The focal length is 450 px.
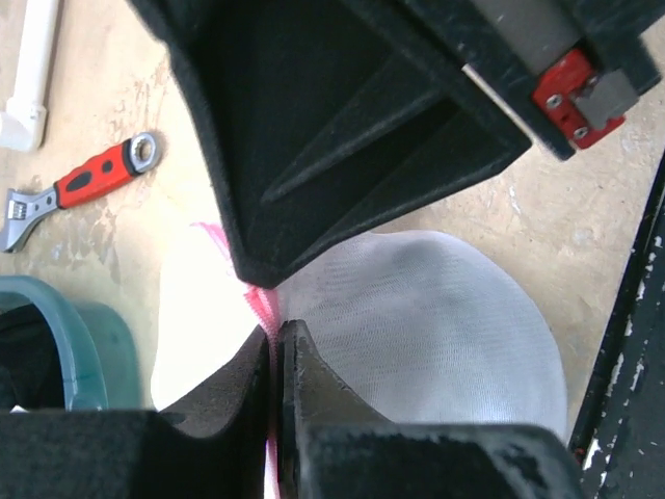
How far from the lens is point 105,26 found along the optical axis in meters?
0.41

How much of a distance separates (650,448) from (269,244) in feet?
0.77

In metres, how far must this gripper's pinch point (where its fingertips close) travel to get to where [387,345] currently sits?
0.05

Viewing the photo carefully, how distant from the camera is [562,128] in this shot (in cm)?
7.1

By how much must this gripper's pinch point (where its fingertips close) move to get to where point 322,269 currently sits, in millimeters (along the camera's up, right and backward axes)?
(19, 12, -26)

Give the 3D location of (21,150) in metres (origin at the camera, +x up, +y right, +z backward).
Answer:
(0.101, -0.318, -0.435)

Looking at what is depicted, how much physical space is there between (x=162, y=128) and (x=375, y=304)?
0.28 meters

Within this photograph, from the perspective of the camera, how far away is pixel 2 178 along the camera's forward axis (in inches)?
18.65

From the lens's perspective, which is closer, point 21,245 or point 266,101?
point 266,101

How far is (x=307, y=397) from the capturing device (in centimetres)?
8.5

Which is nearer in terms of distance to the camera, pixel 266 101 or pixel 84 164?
pixel 266 101

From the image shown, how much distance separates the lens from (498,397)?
187mm

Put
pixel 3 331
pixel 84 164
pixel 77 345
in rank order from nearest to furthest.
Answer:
pixel 77 345, pixel 3 331, pixel 84 164

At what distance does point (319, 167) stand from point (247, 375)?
47 mm

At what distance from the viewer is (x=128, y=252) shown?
0.39 meters

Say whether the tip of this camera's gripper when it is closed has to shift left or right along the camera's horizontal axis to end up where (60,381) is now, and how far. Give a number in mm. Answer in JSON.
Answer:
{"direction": "left", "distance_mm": 212}

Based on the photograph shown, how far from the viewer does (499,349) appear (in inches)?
7.73

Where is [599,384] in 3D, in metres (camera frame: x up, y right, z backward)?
(-0.071, 0.141, -0.243)

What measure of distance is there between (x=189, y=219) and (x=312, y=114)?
297mm

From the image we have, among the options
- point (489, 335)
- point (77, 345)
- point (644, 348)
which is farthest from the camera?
point (77, 345)

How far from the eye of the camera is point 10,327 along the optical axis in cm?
35.6

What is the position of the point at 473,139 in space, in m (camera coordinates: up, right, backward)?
(0.022, 0.028, -0.090)

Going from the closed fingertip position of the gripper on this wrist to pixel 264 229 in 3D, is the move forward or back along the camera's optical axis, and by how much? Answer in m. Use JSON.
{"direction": "back", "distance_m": 0.037}

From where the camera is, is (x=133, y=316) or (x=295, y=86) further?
(x=133, y=316)

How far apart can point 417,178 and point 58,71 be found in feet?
1.57

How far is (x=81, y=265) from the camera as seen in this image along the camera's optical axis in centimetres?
41.5

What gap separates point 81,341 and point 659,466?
1.153 feet
